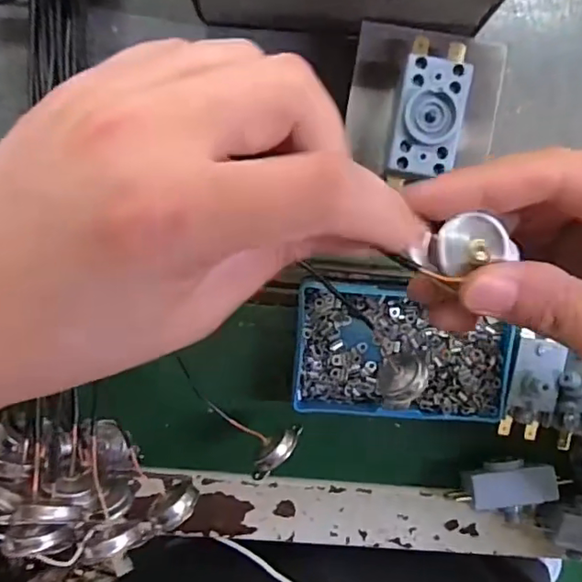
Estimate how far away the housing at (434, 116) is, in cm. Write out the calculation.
Endpoints: (449, 42), (422, 178)
True size ≈ 5.9 cm
Apparent size = sqrt((449 - 422)^2 + (178 - 42)^2) = 139 px
Focal length ≈ 560 px
Depth = focal length * true size / apparent size = 560 * 5.9 / 139 = 23.8 cm
